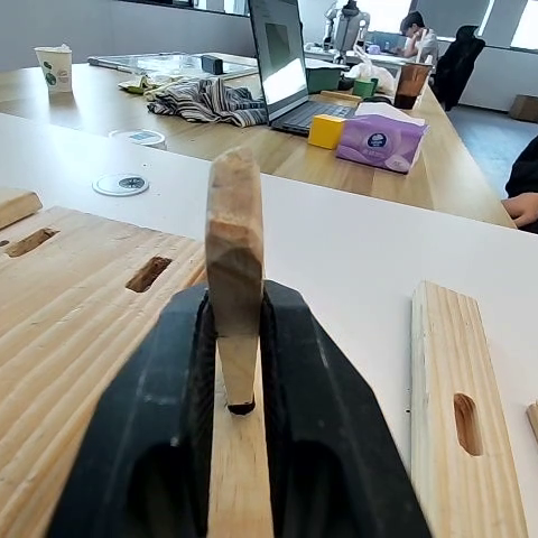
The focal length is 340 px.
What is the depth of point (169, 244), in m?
0.234
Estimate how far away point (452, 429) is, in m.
0.152
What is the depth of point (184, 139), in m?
0.566
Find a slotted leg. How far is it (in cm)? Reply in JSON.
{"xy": [454, 382], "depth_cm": 17.2}
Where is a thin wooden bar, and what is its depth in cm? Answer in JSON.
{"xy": [237, 234], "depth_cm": 7.5}
